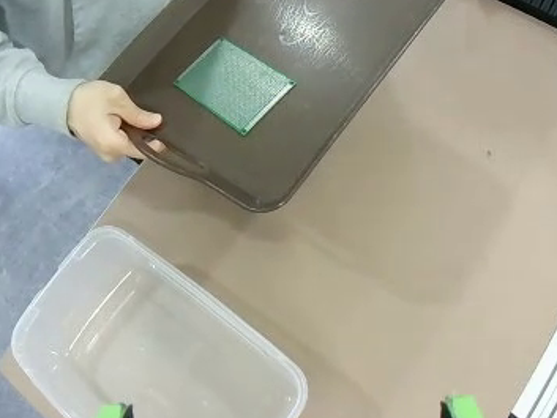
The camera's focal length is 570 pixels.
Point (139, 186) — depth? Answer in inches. 31.0 inches
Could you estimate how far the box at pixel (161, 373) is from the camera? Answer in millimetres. 687 millimetres
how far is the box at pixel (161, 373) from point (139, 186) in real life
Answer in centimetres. 26.3 centimetres
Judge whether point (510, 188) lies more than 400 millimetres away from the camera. yes
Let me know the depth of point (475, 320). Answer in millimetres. 655 millimetres
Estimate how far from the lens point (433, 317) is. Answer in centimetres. 66.4 centimetres
